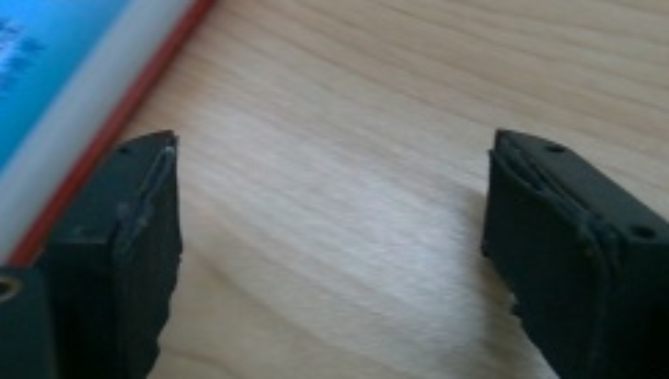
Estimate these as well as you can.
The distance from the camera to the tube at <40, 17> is 10cm.
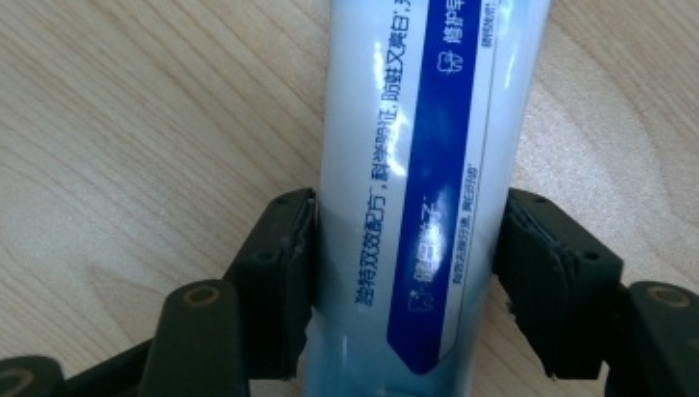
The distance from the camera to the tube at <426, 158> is 7cm.
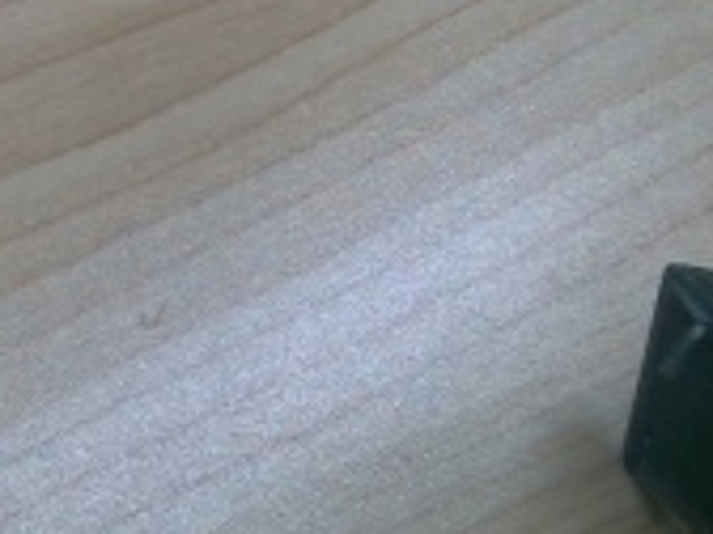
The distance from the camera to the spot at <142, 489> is 10cm.
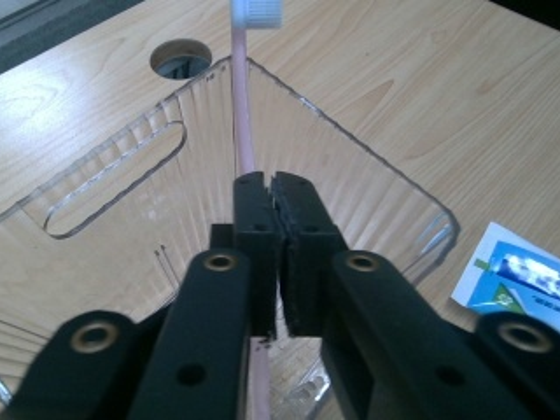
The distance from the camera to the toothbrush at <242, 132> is 14cm.
